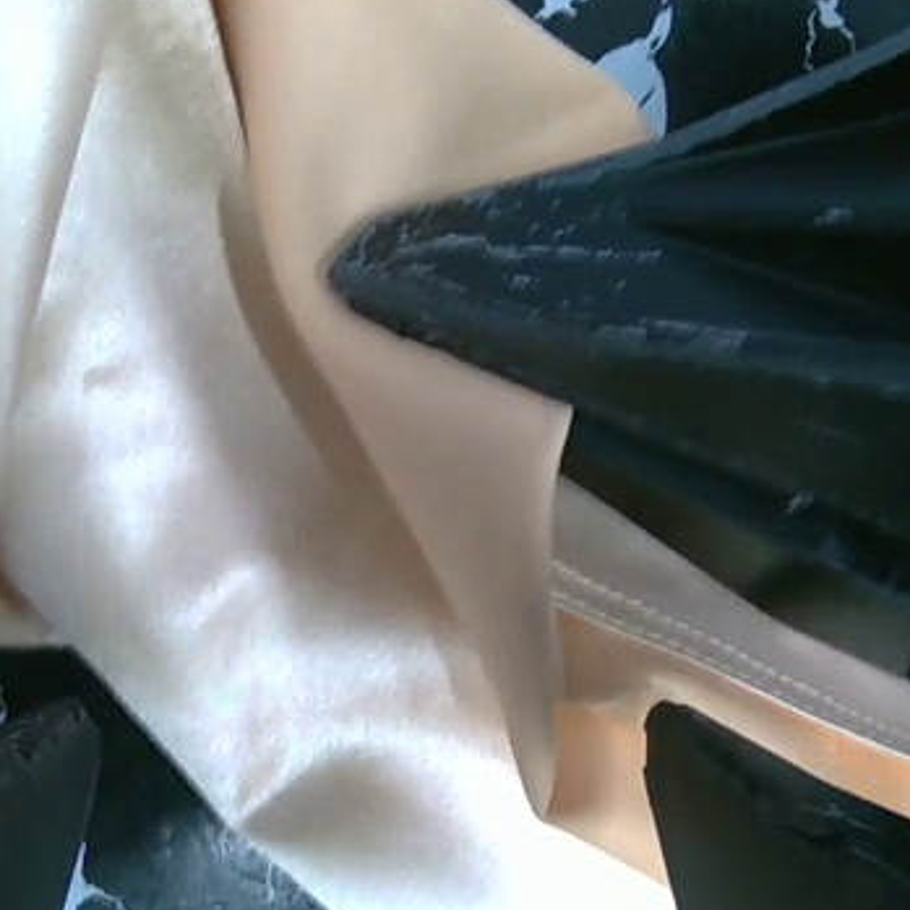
### how much left or right till im lined up with the fabric at (19,220)
I need it in inches.
Left by 1.7 inches

### Along the approach vector, what's the offset from the TCP to the fabric at (19,220) in inches?
Around 1.3 inches

